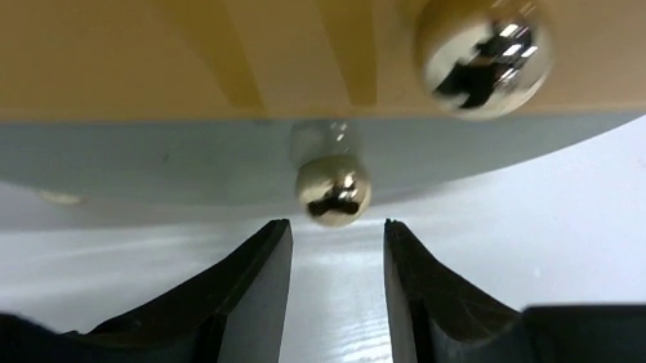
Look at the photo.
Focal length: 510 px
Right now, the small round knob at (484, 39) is 9 centimetres from the gripper tips.
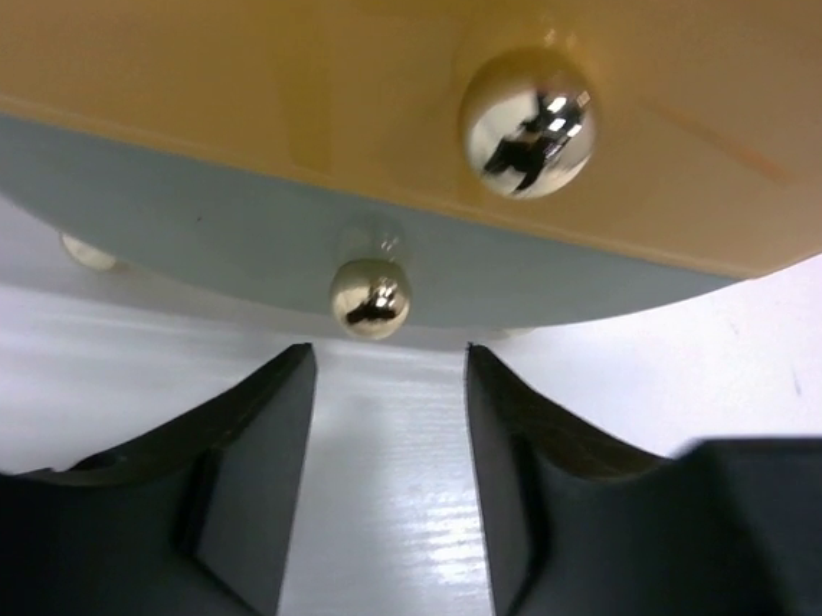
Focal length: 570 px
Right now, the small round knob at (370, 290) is 2 centimetres from the gripper tips.
